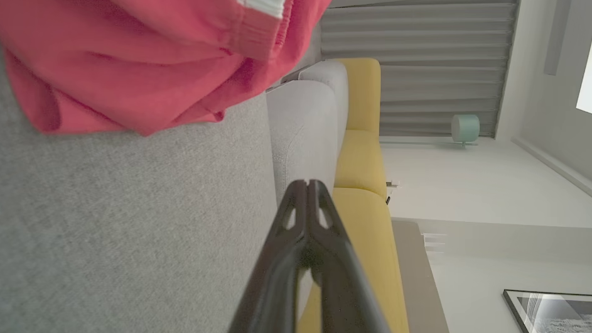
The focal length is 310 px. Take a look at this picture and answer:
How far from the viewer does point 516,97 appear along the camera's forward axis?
3.283 metres

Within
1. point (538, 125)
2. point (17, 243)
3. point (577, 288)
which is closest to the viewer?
point (17, 243)

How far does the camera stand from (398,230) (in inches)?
75.83

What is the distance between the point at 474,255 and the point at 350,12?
2.698 metres

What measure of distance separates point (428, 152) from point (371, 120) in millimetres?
772

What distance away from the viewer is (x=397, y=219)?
79.70 inches

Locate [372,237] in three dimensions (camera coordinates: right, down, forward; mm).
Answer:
(337, 314, 1343)

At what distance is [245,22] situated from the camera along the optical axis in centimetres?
10.7

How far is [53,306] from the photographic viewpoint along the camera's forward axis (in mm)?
116

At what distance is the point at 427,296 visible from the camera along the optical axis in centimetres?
141.0

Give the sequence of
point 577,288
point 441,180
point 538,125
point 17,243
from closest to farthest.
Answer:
point 17,243 → point 577,288 → point 441,180 → point 538,125

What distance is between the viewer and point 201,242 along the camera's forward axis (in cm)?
21.6

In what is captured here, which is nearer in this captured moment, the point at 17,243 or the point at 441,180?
the point at 17,243

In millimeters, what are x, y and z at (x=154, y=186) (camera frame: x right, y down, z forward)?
(-76, 11, 167)

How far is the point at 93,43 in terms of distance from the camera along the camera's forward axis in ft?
0.331

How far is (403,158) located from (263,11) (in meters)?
3.140

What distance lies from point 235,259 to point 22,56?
0.704 ft

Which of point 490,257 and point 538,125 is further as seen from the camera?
point 538,125

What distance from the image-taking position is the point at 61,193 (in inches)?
4.62

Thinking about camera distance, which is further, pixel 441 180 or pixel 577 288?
pixel 441 180

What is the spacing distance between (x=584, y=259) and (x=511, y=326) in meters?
0.891

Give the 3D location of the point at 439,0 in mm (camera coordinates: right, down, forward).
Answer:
(1503, -1747, 3132)

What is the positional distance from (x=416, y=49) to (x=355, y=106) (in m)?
1.153
